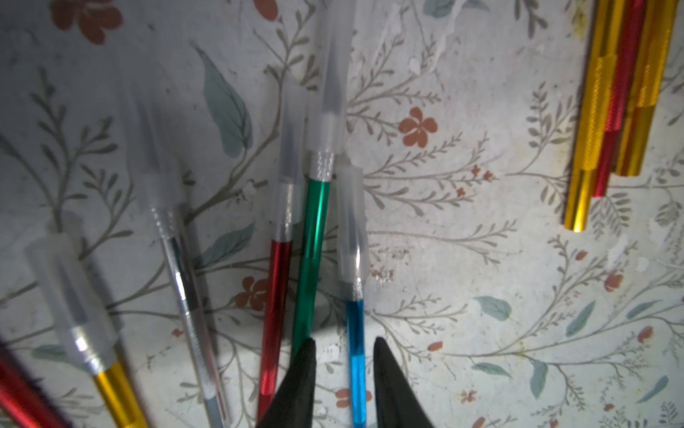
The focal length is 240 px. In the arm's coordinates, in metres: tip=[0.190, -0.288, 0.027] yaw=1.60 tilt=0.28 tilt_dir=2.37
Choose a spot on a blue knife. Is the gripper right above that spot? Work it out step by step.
Blue knife: at (356, 334)
Where the gripper would land: (336, 331)
Error right in the picture: about 0.008 m
Error up in the picture: about 0.002 m
Picture right, in the arm's axes = (cos(yaw), sin(yaw)) = (cos(1.60), sin(1.60)) = (-0.029, 1.000)
Picture up, in the arm's axes = (-sin(yaw), cos(yaw)) = (-1.000, -0.029)
Move = error right * picture right + error up * picture up = 0.008 * (-0.029, 1.000) + 0.002 * (-1.000, -0.029) = (-0.002, 0.008) m
Goal = tip + move = (0.190, -0.288) + (-0.002, 0.008) = (0.188, -0.280) m
Length of the move = sqrt((-0.002)^2 + 0.008^2) = 0.008 m
Lined up (within 0.02 m)? 0.008 < 0.02, so yes
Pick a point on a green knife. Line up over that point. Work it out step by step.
Green knife: at (312, 251)
Where the gripper would land: (336, 331)
Error right in the picture: about -0.009 m
Error up in the picture: about 0.039 m
Picture right, in the arm's axes = (cos(yaw), sin(yaw)) = (cos(1.60), sin(1.60)) = (-0.029, 1.000)
Picture up, in the arm's axes = (-sin(yaw), cos(yaw)) = (-1.000, -0.029)
Move = error right * picture right + error up * picture up = -0.009 * (-0.029, 1.000) + 0.039 * (-1.000, -0.029) = (-0.039, -0.010) m
Goal = tip + move = (0.190, -0.288) + (-0.039, -0.010) = (0.151, -0.298) m
Length of the move = sqrt((-0.039)^2 + (-0.010)^2) = 0.040 m
Lined up before the move (within 0.02 m)? 0.040 >= 0.02, so no
